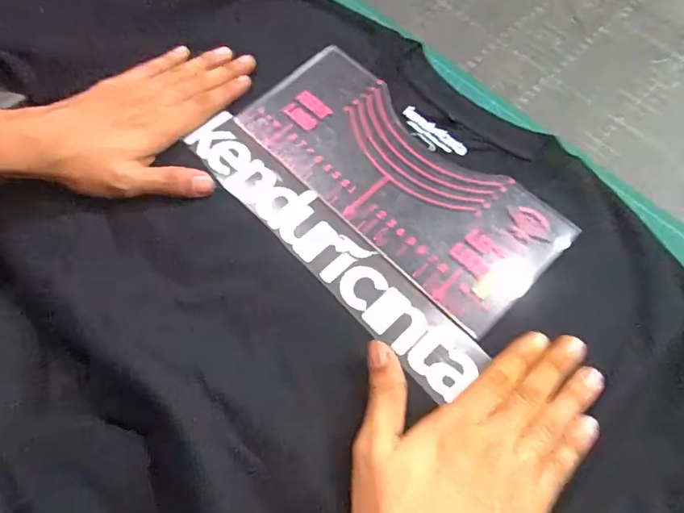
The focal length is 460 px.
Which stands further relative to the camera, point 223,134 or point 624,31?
point 624,31

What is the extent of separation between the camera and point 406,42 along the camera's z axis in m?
0.415

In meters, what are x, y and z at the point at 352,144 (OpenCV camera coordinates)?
(0.009, -0.090, 0.370)

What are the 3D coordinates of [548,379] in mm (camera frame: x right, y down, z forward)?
(129, 77, 287)

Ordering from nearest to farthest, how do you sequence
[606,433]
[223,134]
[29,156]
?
1. [606,433]
2. [29,156]
3. [223,134]

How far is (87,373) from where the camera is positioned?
28.9cm

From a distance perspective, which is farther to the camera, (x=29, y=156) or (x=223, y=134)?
(x=223, y=134)

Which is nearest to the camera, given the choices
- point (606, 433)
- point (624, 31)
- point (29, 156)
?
point (606, 433)

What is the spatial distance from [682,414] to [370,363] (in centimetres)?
20.1

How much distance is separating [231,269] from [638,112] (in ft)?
1.199

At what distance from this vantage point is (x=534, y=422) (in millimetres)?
272

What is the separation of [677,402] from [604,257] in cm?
10.1

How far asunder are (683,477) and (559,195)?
0.645 feet

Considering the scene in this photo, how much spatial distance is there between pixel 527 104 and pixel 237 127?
24.9 cm

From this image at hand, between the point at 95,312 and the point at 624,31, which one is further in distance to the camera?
the point at 624,31

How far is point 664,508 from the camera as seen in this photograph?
10.87 inches

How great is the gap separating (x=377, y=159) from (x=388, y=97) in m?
0.064

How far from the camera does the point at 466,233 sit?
336 mm

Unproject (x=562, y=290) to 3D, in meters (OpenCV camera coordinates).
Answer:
(0.153, 0.024, 0.319)

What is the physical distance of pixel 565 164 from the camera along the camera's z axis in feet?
1.176

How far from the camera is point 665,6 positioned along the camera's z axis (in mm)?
444

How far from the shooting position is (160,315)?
12.59 inches

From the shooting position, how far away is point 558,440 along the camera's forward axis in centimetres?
27.1
